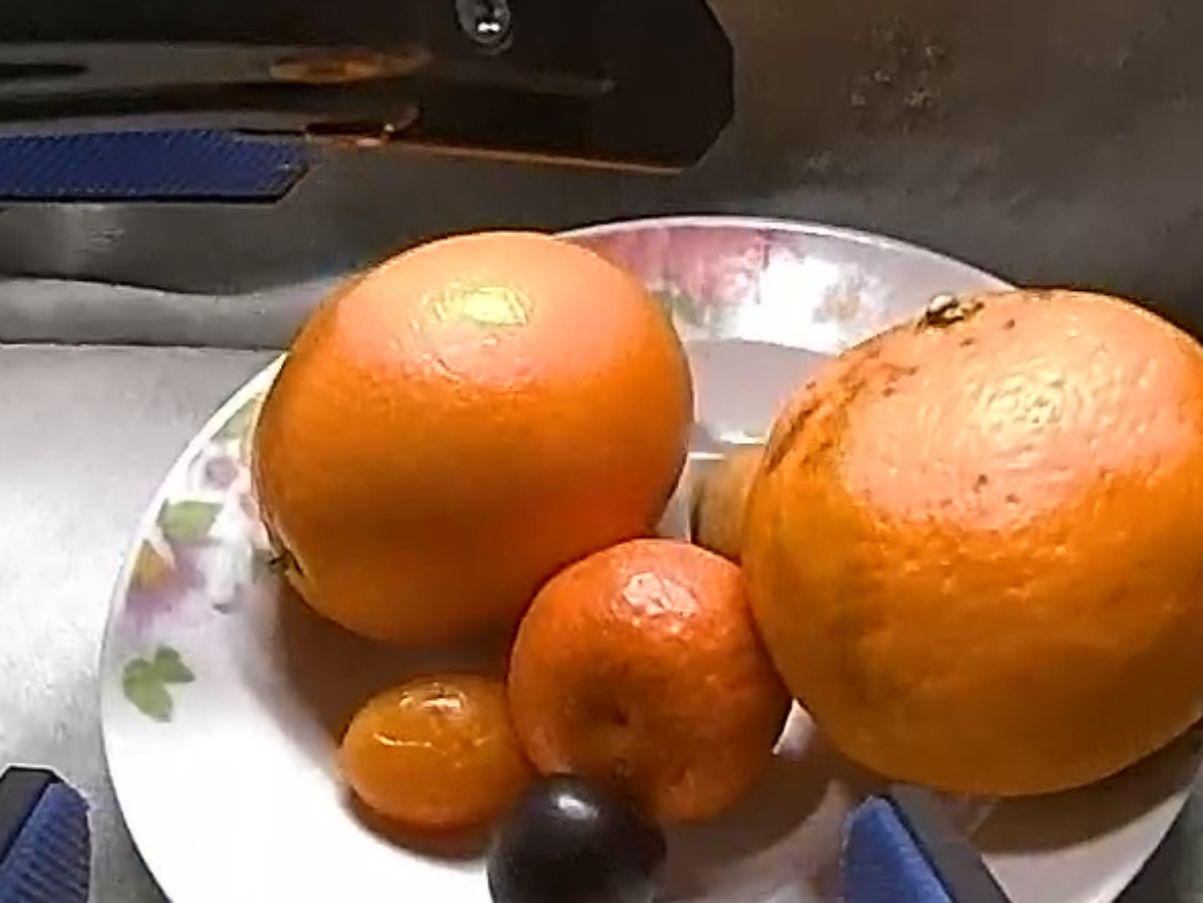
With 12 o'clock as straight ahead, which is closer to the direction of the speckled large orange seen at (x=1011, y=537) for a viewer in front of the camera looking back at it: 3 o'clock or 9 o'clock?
9 o'clock.

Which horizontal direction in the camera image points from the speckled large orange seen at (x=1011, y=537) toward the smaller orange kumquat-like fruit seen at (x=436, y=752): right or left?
Left.

